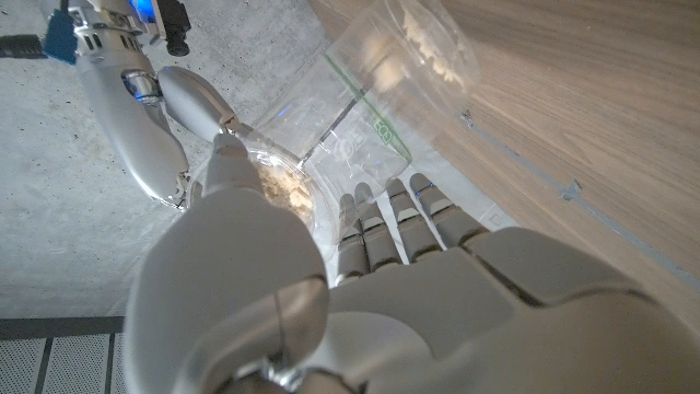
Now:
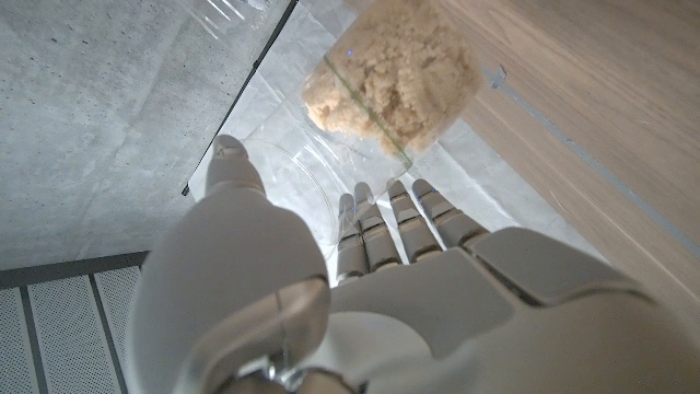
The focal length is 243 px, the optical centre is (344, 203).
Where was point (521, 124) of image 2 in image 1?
[600, 238]
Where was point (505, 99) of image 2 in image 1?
[579, 211]
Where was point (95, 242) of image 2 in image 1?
[128, 300]
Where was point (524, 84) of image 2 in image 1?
[608, 202]
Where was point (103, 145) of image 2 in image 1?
[165, 210]
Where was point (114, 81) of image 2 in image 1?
[190, 160]
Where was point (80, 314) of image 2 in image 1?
[88, 379]
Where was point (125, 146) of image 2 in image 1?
[182, 212]
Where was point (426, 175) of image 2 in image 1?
hidden
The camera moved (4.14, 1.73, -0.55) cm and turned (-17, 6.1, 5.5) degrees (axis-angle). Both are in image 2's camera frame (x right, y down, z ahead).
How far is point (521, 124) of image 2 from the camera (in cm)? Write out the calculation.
In image 1: (600, 238)
Lens distortion: small
With the camera's turn undone = (600, 238) rotated by (17, -6.1, -5.5) degrees = (553, 144)
Parallax in x = 553 − 521 = 32 px
Pixels from centre = 553 − 344 = 209 px
Depth = (focal length × move right − pixels from centre × move ahead) ÷ parallax = (243 × 4.14 − 209 × (-0.55)) ÷ 32 = (1006.02 − (-114.95)) ÷ 32 = 1120.97 ÷ 32 = 35.0 cm
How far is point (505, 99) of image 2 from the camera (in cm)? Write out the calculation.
In image 1: (579, 211)
Lens distortion: small, but non-square pixels can throw off triangulation
Estimated depth ≈ 33.1 cm
